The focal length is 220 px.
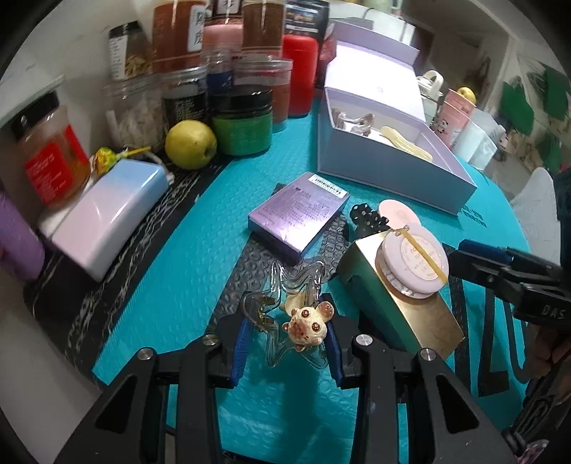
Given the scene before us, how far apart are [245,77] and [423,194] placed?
0.277 m

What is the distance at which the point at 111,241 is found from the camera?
13.0 cm

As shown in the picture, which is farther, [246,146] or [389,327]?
[246,146]

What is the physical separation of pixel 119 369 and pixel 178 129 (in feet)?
0.719

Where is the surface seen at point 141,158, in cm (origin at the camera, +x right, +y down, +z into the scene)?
(-17.6, -10.3, 21.5)

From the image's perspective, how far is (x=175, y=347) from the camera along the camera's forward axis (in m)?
0.112

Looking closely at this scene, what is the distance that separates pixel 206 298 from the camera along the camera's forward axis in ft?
0.447

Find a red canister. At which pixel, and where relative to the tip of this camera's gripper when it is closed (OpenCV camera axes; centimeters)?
(299, 74), offset (2.5, -30.5, 14.8)

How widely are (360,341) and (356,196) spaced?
0.589 ft

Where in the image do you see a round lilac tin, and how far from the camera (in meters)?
(415, 262), 0.116 meters

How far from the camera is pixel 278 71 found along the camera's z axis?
0.225m

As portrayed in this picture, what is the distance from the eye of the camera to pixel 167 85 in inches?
6.67

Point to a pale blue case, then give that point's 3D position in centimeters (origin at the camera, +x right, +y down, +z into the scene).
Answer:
[106,213], at (-14.3, -2.3, 13.3)

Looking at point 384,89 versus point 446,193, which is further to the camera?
point 384,89

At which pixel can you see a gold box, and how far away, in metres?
(396,306), 0.111 metres

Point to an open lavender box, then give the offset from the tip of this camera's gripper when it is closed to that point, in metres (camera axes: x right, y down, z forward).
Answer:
(388, 162), offset (0.117, -0.123, 0.085)

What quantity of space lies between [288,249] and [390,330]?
0.295 feet

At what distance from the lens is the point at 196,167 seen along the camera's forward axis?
0.212m

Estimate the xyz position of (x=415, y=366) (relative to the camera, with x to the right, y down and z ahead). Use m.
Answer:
(0.050, 0.047, 0.062)

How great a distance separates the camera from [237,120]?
0.668ft

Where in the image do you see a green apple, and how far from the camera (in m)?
(190, 142), 0.188 m

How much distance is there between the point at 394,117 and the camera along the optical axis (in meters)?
0.346

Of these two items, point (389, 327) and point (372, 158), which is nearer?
point (389, 327)
